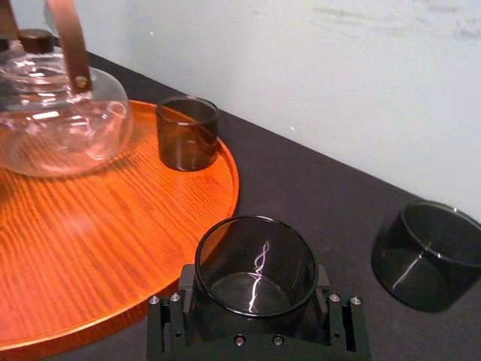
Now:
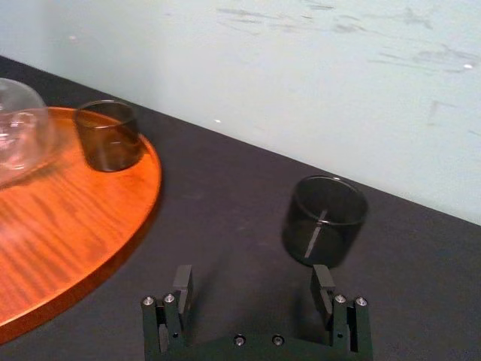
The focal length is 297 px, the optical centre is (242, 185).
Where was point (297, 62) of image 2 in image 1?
[398, 69]
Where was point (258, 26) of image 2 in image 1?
[357, 28]
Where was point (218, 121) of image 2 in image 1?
[292, 128]
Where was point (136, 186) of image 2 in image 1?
[211, 189]
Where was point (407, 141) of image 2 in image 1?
out of view
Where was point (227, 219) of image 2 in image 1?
[309, 237]
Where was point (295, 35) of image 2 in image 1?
[401, 40]
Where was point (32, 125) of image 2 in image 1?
[122, 116]
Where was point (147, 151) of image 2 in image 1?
[223, 153]
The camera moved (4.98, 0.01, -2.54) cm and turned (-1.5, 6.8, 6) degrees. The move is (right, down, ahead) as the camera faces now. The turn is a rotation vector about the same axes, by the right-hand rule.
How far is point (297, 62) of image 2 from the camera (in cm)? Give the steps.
Same point in image 1: (398, 69)
Lens distortion: small
Corrected for the turn = (398, 69) rotated by (1.5, -6.8, -6) degrees = (344, 53)
Parallax in x = 344 − 297 = 47 px
Pixels from centre = 344 − 242 = 102 px
Depth = (focal length × move right − pixels from centre × move ahead) ÷ parallax = (297 × 4.98 − 102 × (-2.54)) ÷ 47 = (1479.06 − (-259.08)) ÷ 47 = 1738.14 ÷ 47 = 37.0 cm
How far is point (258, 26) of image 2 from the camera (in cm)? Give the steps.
Same point in image 1: (357, 28)
Lens distortion: small
Corrected for the turn = (357, 28) rotated by (1.5, -6.8, -6) degrees = (303, 14)
Parallax in x = 303 − 258 = 45 px
Pixels from centre = 303 − 242 = 61 px
Depth = (focal length × move right − pixels from centre × move ahead) ÷ parallax = (297 × 4.98 − 61 × (-2.54)) ÷ 45 = (1479.06 − (-154.94)) ÷ 45 = 1634 ÷ 45 = 36.3 cm
